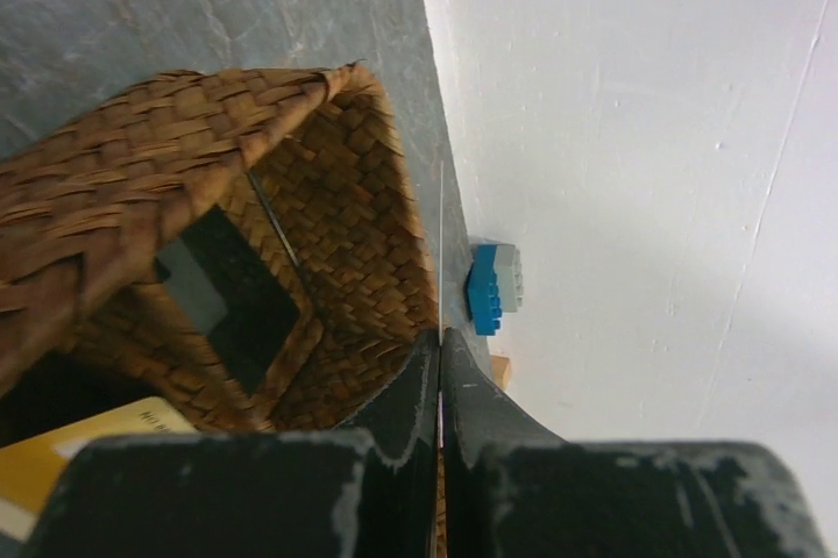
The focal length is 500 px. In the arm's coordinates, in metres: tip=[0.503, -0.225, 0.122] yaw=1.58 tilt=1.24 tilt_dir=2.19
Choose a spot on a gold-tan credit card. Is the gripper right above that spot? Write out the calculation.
Gold-tan credit card: at (40, 459)
Spot straight below the gripper: (180, 298)
Gap right in the picture ~ -0.063 m
Gap up in the picture ~ -0.023 m
Picture right, in the arm's axes = (cos(yaw), sin(yaw)) = (cos(1.58), sin(1.58)) = (-0.009, 1.000)
Picture up, in the arm's axes = (-sin(yaw), cos(yaw)) = (-1.000, -0.009)
Move = gap right * picture right + gap up * picture up = -0.063 * (-0.009, 1.000) + (-0.023) * (-1.000, -0.009) = (0.024, -0.063) m
New position = tip + move = (0.503, -0.225) + (0.024, -0.063) = (0.527, -0.288) m
Length of the move = sqrt(0.024**2 + (-0.063)**2) = 0.067 m
Lined up (within 0.02 m)? 0.067 >= 0.02, so no
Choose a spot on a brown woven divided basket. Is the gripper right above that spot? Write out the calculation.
Brown woven divided basket: at (122, 129)
Spot straight below the gripper: (180, 298)
Gap right in the picture ~ -0.030 m
Gap up in the picture ~ 0.061 m
Picture right, in the arm's axes = (cos(yaw), sin(yaw)) = (cos(1.58), sin(1.58)) = (-0.009, 1.000)
Picture up, in the arm's axes = (-sin(yaw), cos(yaw)) = (-1.000, -0.009)
Move = gap right * picture right + gap up * picture up = -0.030 * (-0.009, 1.000) + 0.061 * (-1.000, -0.009) = (-0.061, -0.031) m
New position = tip + move = (0.503, -0.225) + (-0.061, -0.031) = (0.442, -0.256) m
Length of the move = sqrt((-0.061)**2 + (-0.031)**2) = 0.068 m
Lined up (within 0.02 m)? 0.068 >= 0.02, so no
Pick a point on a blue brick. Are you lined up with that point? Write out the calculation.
Blue brick: at (491, 285)
Spot straight below the gripper: (180, 298)
Gap right in the picture ~ 0.308 m
Gap up in the picture ~ -0.086 m, after correcting for the viewing angle (in raw pixels, the point is above the landing spot)
Picture right, in the arm's axes = (cos(yaw), sin(yaw)) = (cos(1.58), sin(1.58)) = (-0.009, 1.000)
Picture up, in the arm's axes = (-sin(yaw), cos(yaw)) = (-1.000, -0.009)
Move = gap right * picture right + gap up * picture up = 0.308 * (-0.009, 1.000) + (-0.086) * (-1.000, -0.009) = (0.083, 0.309) m
New position = tip + move = (0.503, -0.225) + (0.083, 0.309) = (0.586, 0.084) m
Length of the move = sqrt(0.083**2 + 0.309**2) = 0.320 m
Lined up (within 0.02 m)? 0.320 >= 0.02, so no
